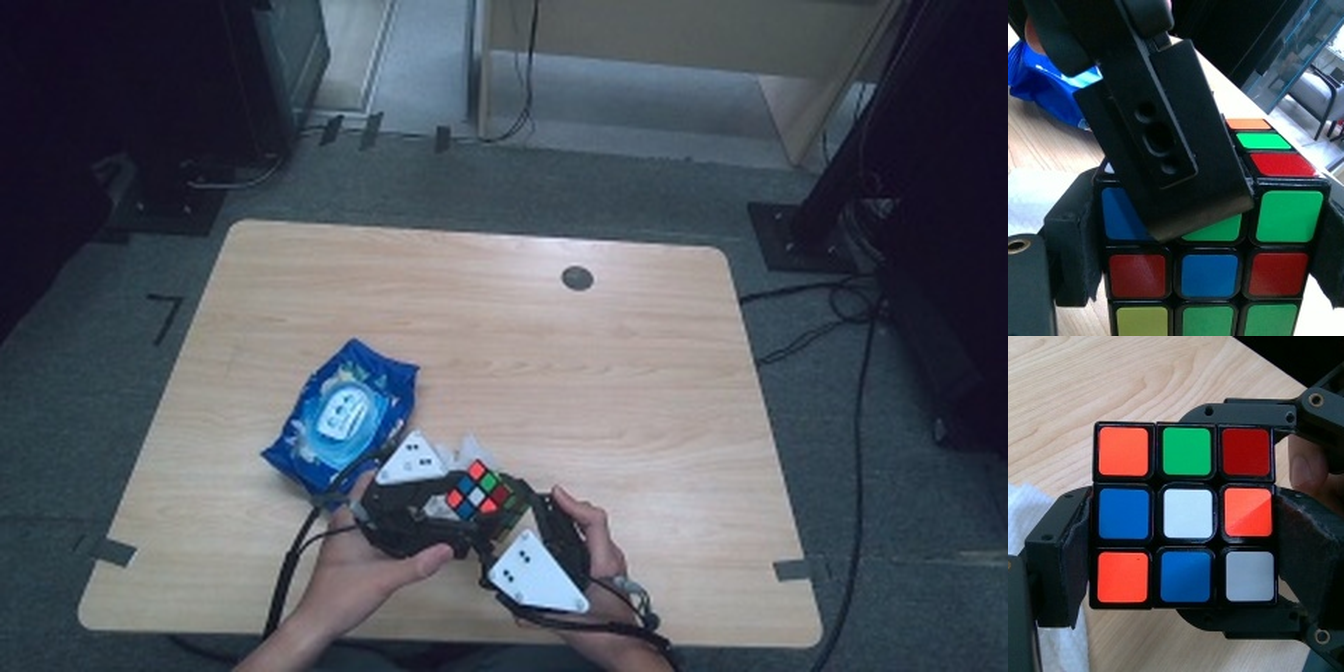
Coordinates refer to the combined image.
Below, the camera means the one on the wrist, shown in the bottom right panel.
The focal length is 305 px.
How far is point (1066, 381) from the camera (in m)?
0.284
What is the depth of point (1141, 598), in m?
0.089
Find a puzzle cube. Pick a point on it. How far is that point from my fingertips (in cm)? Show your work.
Where the fingertips would meet: at (1177, 509), depth ≈ 11.2 cm
Puzzle cube: at (1186, 515), depth ≈ 9.1 cm
Forward = object depth - fingertip depth = 9.1 - 11.2 = -2.1 cm
Right of the fingertips ≈ 0.1 cm
Down from the fingertips ≈ 0.2 cm
Straight-line distance = √(forward² + right² + down²) = √((-2.1)² + 0.1² + 0.2²) = 2.1 cm
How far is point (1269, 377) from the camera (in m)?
0.397
